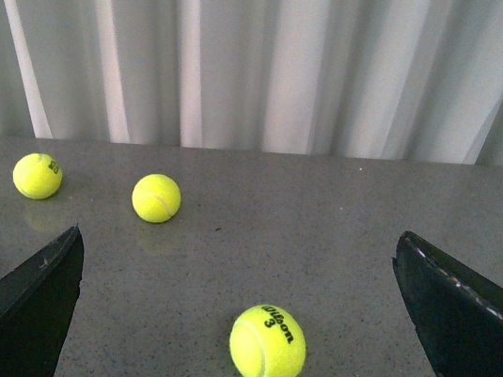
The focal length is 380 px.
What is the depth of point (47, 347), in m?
0.081
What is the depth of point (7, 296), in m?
0.071
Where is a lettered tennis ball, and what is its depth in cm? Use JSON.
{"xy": [268, 344], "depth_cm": 30.4}
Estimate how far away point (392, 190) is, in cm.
61.6
